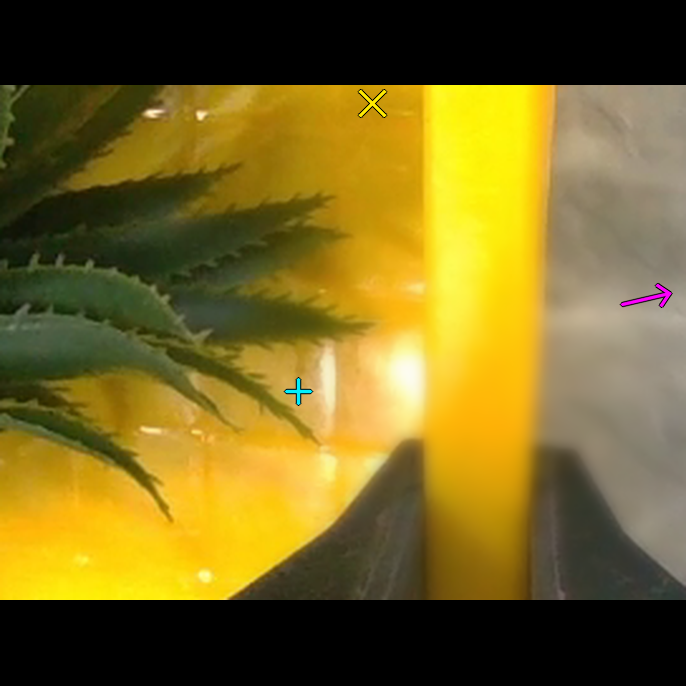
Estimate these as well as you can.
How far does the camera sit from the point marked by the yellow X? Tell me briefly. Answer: 6.8 in, roughly.
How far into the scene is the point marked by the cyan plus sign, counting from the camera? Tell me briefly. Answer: Depth: 7.5 in.
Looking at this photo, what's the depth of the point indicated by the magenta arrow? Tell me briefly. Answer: 6.6 in.
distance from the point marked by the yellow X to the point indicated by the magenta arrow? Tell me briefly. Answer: ~2.2 in
